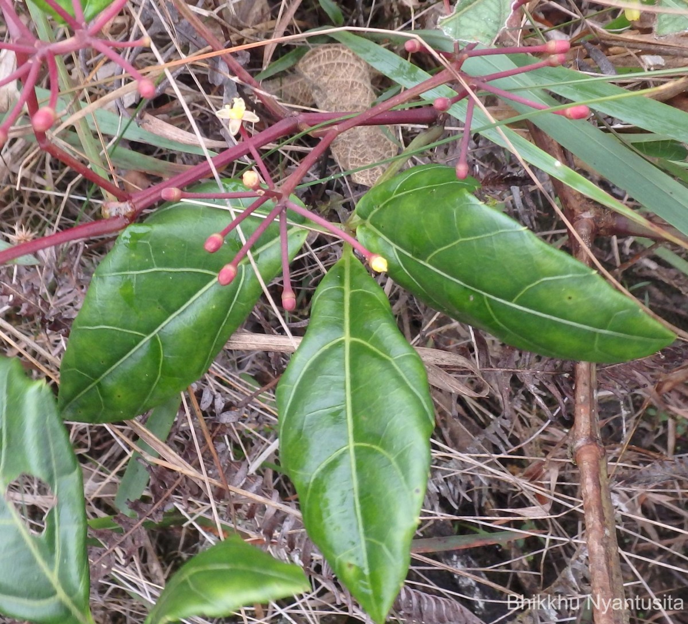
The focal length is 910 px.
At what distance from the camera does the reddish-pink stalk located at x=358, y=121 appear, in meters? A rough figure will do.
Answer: 0.27 m
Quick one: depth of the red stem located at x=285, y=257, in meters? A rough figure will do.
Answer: 0.25 m
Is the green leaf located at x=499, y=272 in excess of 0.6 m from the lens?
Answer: no
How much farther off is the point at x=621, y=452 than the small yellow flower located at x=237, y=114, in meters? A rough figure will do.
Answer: 0.13 m
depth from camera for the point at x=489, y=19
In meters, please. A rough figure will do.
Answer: 0.27 m
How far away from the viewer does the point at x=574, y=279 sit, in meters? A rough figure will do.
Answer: 0.24 m
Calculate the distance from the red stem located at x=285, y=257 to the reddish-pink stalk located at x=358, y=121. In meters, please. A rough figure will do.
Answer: 0.06 m
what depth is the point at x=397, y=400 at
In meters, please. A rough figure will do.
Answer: 0.25 m
